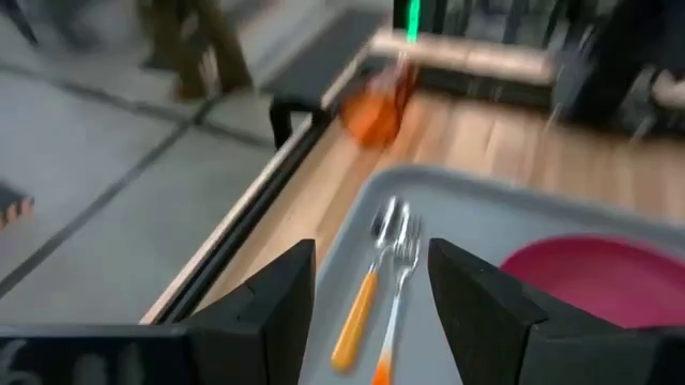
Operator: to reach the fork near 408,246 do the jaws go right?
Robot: Yes
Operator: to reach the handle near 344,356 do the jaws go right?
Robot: No
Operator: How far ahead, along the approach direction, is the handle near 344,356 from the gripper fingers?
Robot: 0.143 m
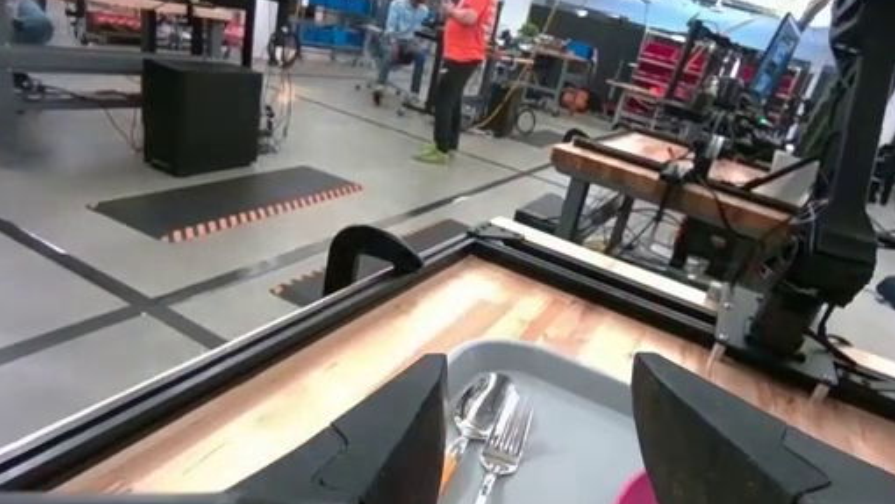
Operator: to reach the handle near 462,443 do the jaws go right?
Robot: No
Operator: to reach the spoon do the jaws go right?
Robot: No
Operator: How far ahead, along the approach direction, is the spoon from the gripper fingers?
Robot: 0.264 m
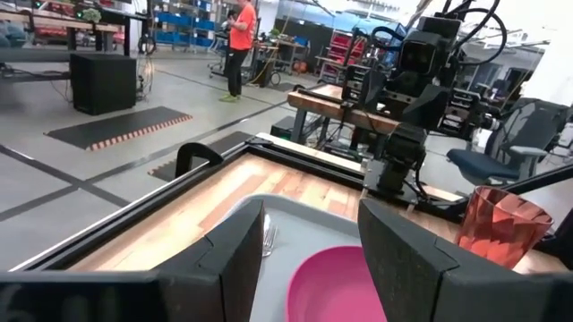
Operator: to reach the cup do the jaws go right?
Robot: Yes
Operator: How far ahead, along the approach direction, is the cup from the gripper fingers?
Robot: 0.210 m
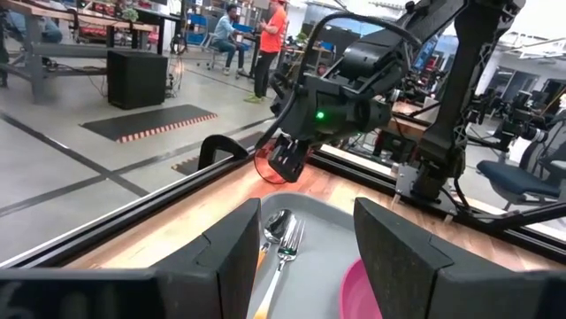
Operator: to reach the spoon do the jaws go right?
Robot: No
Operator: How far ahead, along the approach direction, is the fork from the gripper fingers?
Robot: 0.221 m
